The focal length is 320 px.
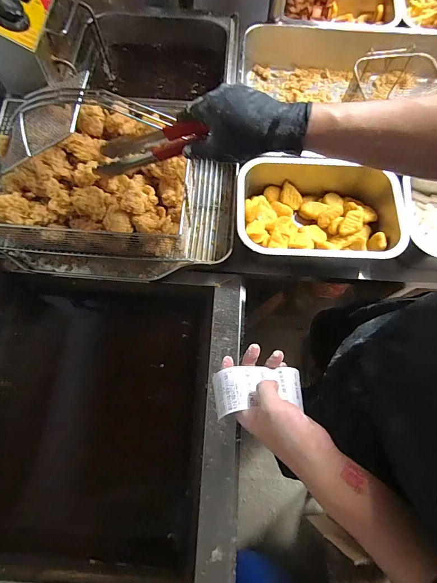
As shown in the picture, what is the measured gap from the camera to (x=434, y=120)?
0.31m

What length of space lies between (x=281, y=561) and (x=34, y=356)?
1.11 m

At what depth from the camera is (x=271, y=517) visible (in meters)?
1.20

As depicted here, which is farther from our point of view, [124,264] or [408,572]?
[124,264]

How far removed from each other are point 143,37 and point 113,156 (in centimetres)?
40.8

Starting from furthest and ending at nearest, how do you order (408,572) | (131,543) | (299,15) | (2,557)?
(299,15) > (131,543) > (2,557) > (408,572)

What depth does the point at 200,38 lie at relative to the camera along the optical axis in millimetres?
712

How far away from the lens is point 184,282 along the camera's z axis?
24.62 inches

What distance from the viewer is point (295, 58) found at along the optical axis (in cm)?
81.4

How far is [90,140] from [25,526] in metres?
0.73

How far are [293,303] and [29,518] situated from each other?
0.99 metres

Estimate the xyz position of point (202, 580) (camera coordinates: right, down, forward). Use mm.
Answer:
(-24, 434, 470)

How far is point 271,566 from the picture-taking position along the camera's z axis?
3.412 ft

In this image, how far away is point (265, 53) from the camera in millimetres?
807

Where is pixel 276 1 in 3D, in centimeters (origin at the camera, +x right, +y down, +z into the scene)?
(13.3, -66.6, 73.5)

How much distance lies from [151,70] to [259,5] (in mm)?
615

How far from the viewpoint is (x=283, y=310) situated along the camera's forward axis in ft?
4.07

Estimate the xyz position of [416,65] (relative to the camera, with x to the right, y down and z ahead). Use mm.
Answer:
(493, -563, 799)

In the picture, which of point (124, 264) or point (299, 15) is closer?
point (124, 264)

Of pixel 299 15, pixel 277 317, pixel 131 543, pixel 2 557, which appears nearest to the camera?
pixel 2 557

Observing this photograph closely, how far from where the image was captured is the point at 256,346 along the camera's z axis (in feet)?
1.30

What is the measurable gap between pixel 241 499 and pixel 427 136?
131.1 cm

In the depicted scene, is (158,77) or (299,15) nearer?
(158,77)
